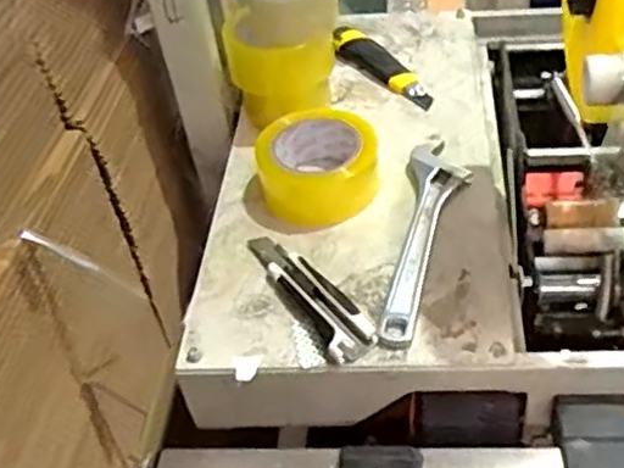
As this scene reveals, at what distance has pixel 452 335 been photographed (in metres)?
0.607

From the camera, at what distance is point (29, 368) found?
60.6 cm

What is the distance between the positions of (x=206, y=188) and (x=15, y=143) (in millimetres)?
328

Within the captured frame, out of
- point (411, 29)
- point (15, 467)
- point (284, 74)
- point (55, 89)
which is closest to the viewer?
point (15, 467)

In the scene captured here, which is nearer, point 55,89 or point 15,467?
point 15,467

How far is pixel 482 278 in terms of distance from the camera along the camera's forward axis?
2.113ft

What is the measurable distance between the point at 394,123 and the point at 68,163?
0.338 m

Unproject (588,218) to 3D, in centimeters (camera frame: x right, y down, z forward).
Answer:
(25.7, -1.4, 69.7)

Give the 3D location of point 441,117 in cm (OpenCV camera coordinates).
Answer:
(14.2, -12.6, 82.2)

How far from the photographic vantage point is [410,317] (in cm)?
62.3

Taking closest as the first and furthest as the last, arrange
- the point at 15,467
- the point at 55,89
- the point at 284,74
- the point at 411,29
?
the point at 15,467
the point at 55,89
the point at 284,74
the point at 411,29

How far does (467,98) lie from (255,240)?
0.304 m

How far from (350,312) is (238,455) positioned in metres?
0.143

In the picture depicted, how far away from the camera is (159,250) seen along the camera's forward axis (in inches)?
34.95

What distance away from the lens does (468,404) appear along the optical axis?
0.640 m

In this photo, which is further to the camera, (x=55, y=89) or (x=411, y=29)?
(x=411, y=29)

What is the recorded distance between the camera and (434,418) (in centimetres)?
65.3

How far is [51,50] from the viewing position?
0.684 m

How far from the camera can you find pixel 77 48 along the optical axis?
28.55 inches

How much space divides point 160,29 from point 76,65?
0.341ft

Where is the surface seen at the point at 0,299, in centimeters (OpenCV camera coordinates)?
(-22.5, 4.7, 58.6)

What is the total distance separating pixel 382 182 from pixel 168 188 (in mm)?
281

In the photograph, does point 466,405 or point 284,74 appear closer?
point 466,405
